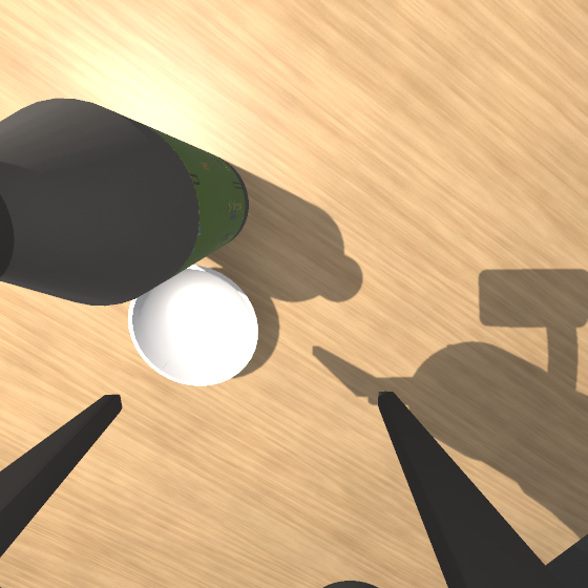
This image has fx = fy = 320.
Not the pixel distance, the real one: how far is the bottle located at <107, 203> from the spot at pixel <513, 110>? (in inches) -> Around 9.7 inches, point to point.
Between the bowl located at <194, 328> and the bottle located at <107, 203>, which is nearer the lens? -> That would be the bottle.
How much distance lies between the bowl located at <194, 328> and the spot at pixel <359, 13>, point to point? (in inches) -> They're about 9.4 inches apart.
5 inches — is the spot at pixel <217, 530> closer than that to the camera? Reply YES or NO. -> NO.
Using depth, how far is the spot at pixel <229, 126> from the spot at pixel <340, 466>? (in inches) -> About 11.6 inches apart.
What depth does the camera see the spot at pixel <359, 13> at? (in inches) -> It's about 7.7 inches away.
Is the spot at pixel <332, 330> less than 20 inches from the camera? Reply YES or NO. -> YES.
